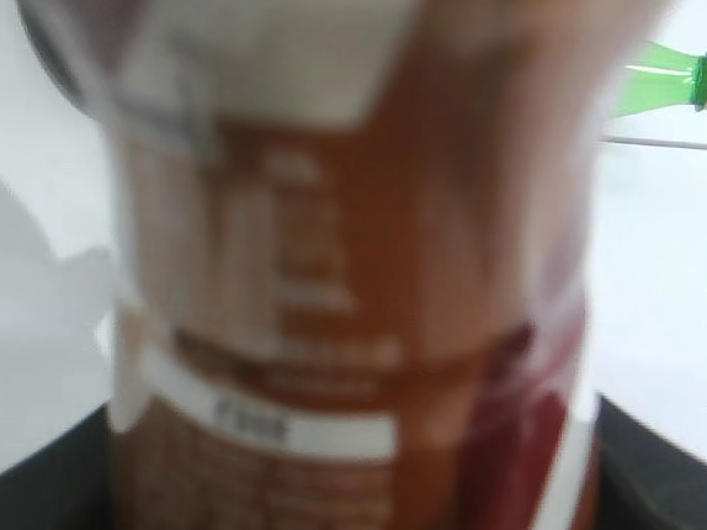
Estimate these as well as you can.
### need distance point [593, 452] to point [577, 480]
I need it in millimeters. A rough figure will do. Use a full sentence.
The real-world distance between point [593, 452] and point [577, 480] is approximately 5 millimetres.

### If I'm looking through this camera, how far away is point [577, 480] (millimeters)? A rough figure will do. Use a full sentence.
In camera coordinates, point [577, 480] has a depth of 76 millimetres.

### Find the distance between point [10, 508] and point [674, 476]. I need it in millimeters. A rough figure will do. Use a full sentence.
As the crow flies, point [10, 508] to point [674, 476] is 76 millimetres.

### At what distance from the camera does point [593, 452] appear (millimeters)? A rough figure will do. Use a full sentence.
The distance between the lens and point [593, 452] is 78 millimetres.

